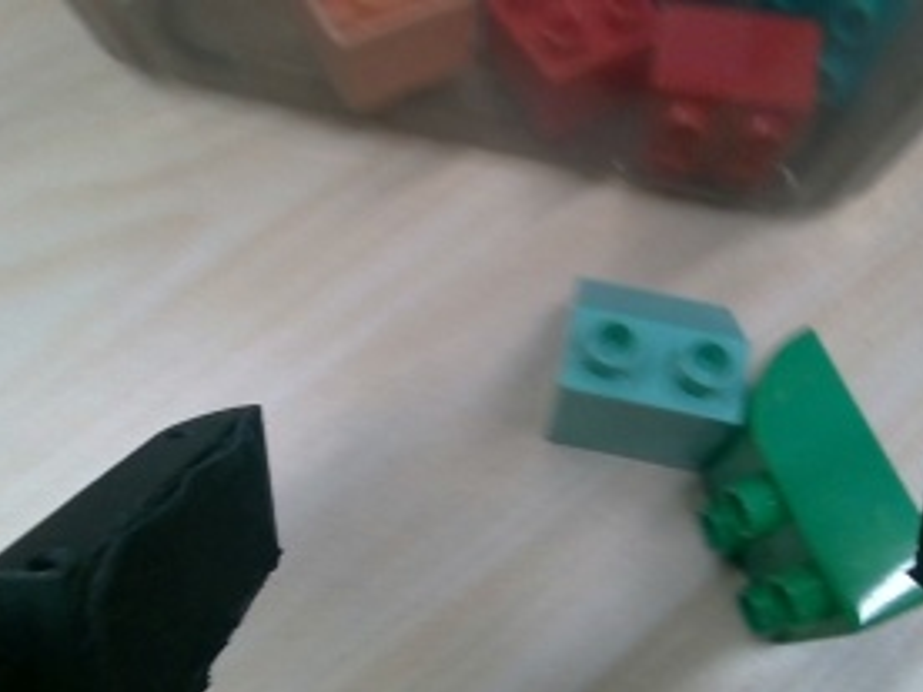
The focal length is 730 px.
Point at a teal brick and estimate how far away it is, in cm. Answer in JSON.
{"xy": [653, 372], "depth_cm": 12.5}
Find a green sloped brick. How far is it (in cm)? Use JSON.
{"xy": [810, 493], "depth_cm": 11.6}
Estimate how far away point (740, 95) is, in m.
0.139
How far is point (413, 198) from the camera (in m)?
0.170
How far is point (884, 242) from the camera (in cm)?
17.2
